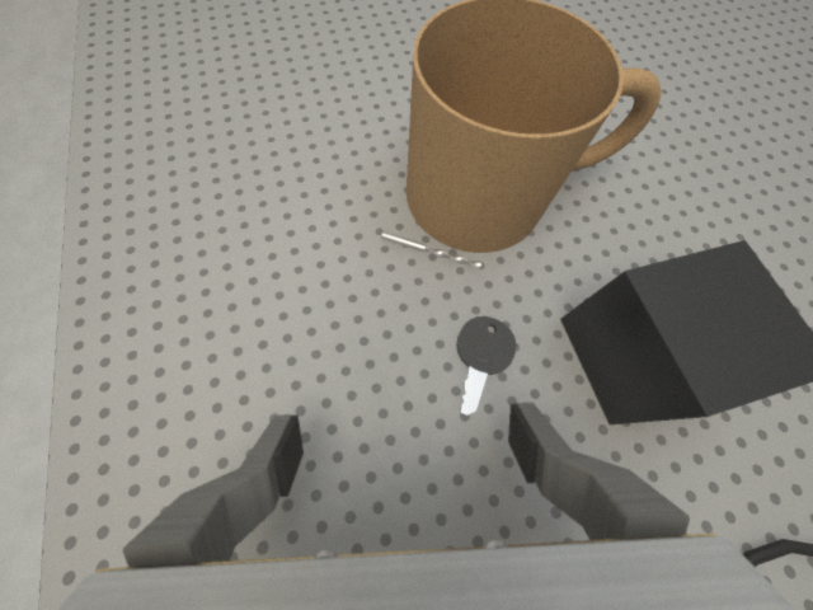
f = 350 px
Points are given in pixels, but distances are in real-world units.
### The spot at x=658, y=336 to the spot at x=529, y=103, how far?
5 in

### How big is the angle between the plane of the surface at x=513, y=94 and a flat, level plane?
90°

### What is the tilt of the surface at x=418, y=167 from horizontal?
90°

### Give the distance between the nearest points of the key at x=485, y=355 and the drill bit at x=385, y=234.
1 in

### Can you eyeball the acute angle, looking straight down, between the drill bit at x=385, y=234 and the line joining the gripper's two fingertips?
22°

